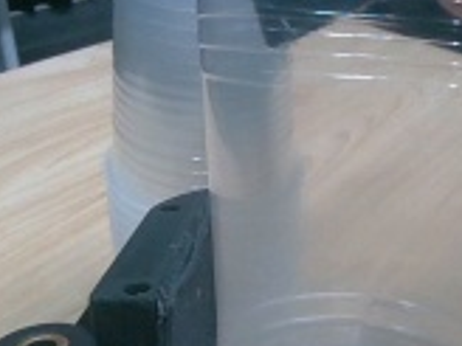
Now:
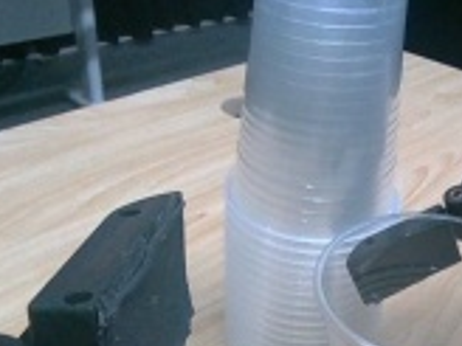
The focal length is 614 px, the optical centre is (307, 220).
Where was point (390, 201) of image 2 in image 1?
[290, 169]
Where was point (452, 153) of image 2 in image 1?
[373, 115]
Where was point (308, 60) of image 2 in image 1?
[181, 13]
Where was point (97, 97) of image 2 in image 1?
[12, 70]
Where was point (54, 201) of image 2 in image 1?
out of view
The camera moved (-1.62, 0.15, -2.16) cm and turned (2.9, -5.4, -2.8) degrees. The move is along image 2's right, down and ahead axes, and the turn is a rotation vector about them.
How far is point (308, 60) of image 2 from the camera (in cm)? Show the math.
In image 1: (181, 13)
Lens distortion: small
Corrected for the turn = (181, 13) rotated by (-2.9, 5.4, 2.8) degrees = (251, 45)
Disparity in x = 251 - 308 = -57 px
Pixels from centre = 251 - 307 = -56 px
Depth = (focal length * move right - pixels from centre * move ahead) / disparity = (614 * (-1.62) - (-56) * (-2.16)) / (-57) = (-994.68 - 120.96) / (-57) = -1115.64 / (-57) = 19.6 cm
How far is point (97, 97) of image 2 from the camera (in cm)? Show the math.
In image 1: (12, 70)
Lens distortion: small
Corrected for the turn = (12, 70) rotated by (-2.9, 5.4, 2.8) degrees = (90, 96)
Disparity in x = 90 - 97 = -7 px, too small to triangulate
Estimated depth ~ 187.1 cm
